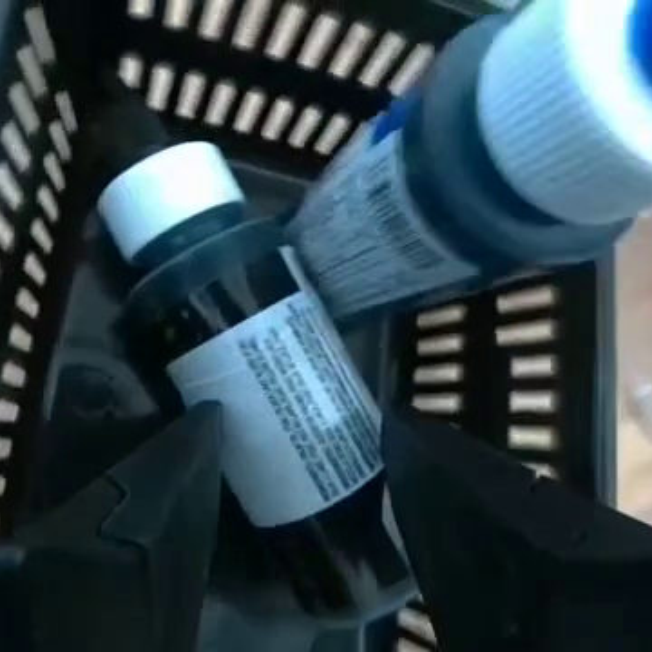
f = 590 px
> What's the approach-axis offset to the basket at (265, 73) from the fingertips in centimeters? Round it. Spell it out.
Four centimetres
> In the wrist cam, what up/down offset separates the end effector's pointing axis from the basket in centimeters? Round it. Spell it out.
Up: six centimetres
